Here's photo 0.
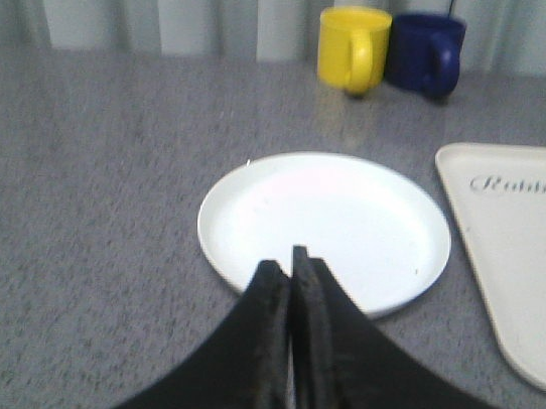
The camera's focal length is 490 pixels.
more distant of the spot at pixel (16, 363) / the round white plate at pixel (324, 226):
The round white plate at pixel (324, 226)
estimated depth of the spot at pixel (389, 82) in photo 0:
62.7 centimeters
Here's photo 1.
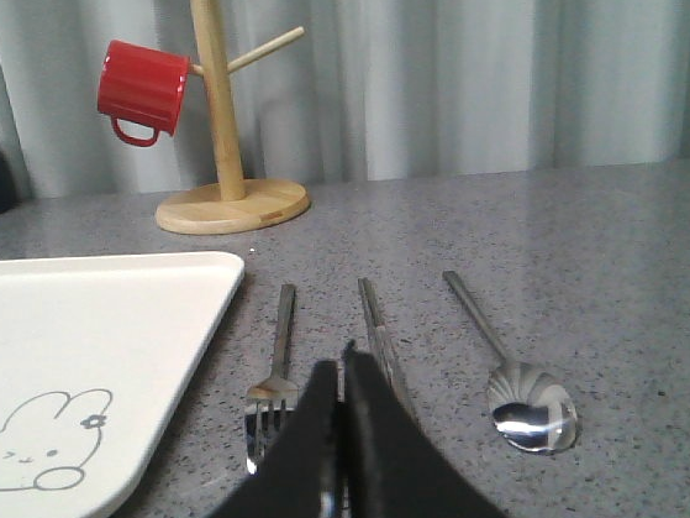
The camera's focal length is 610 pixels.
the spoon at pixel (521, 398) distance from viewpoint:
28.8 centimeters
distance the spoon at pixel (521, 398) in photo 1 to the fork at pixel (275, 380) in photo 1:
11.5 centimeters
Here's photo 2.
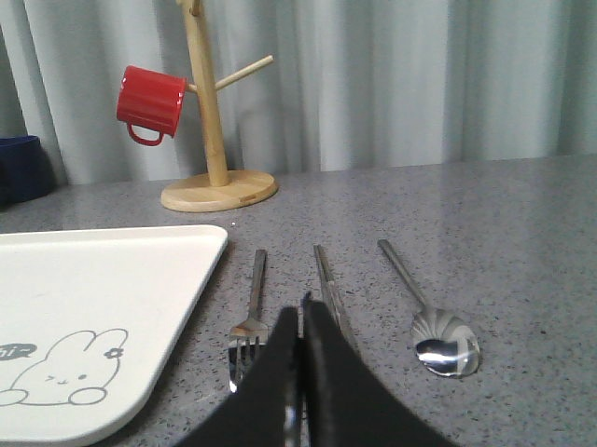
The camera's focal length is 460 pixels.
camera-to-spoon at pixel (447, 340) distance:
27.7 centimeters
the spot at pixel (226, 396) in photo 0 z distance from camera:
6.6 centimeters
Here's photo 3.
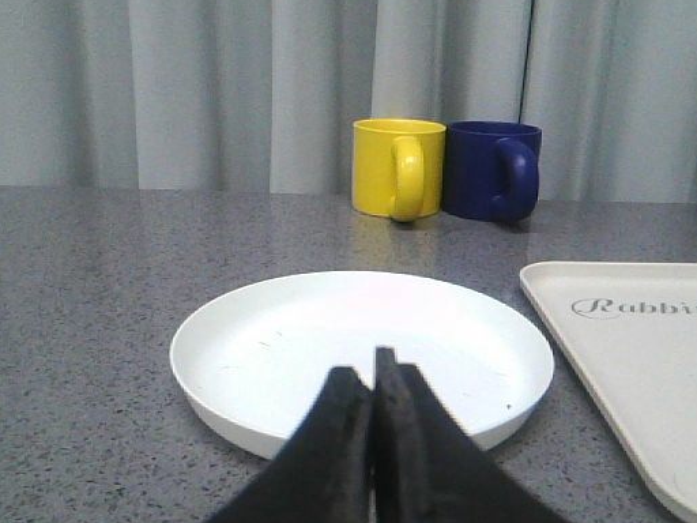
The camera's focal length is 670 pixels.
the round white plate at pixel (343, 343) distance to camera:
37.5 centimeters
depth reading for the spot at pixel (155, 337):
38.3 centimeters
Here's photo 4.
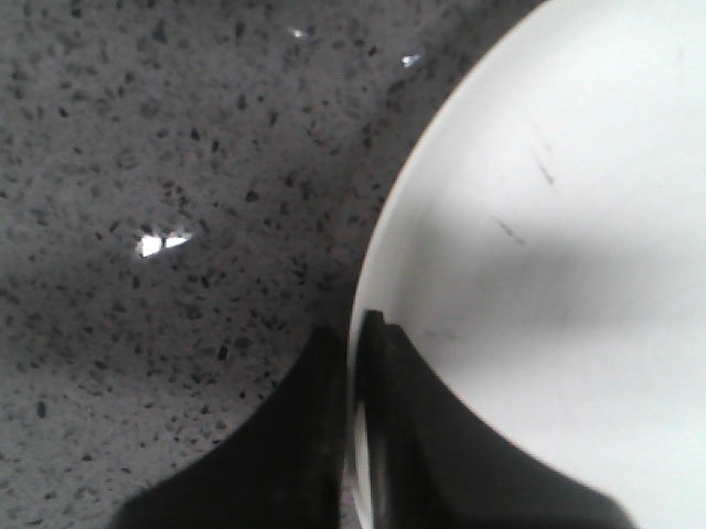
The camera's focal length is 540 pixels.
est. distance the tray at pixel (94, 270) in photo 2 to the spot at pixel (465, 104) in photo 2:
51.9 centimeters
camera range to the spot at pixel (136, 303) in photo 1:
41.0 centimeters
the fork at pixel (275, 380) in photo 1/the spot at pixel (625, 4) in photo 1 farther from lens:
The spot at pixel (625, 4) in photo 1
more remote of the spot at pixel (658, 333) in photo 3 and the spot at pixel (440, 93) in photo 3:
The spot at pixel (440, 93) in photo 3
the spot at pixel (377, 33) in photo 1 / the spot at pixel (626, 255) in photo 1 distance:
32.1 centimeters
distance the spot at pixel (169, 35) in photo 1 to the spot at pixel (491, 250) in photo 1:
40.0 centimeters
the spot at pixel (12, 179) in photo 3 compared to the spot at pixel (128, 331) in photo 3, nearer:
The spot at pixel (128, 331) in photo 3
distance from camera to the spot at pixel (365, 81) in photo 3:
70.7 centimeters
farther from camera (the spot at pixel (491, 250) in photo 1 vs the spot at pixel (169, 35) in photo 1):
The spot at pixel (169, 35) in photo 1
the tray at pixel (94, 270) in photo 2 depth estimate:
40.5 centimeters
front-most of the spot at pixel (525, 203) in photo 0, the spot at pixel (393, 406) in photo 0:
The spot at pixel (393, 406) in photo 0
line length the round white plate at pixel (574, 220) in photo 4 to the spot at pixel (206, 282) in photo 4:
8.6 centimeters
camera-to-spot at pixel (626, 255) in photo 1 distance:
43.6 centimeters
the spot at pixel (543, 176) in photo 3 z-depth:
69.7 centimeters
